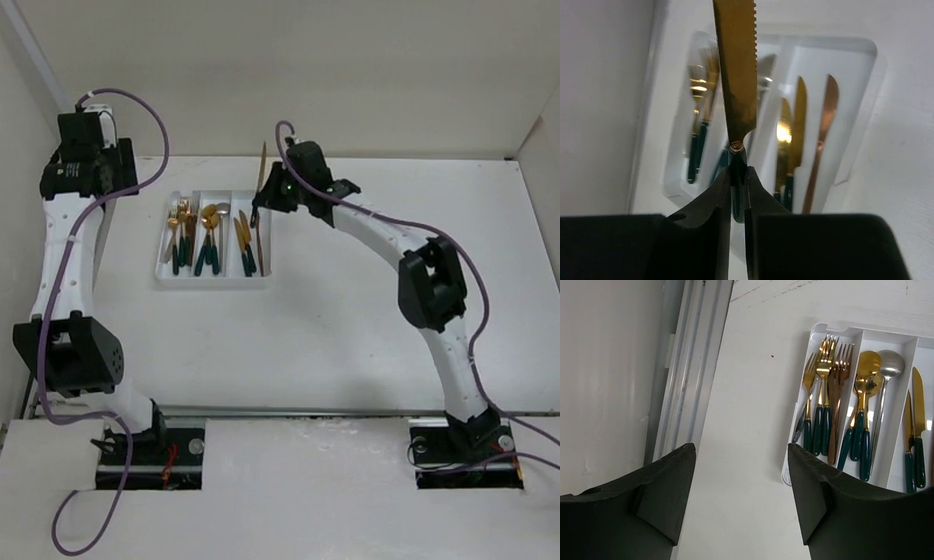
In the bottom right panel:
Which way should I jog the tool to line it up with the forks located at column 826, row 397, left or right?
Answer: Looks like right.
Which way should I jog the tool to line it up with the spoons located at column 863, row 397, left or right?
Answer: Looks like right.
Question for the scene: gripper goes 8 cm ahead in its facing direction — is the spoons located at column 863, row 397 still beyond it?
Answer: Yep
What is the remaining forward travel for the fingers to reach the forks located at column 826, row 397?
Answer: 195 mm more.
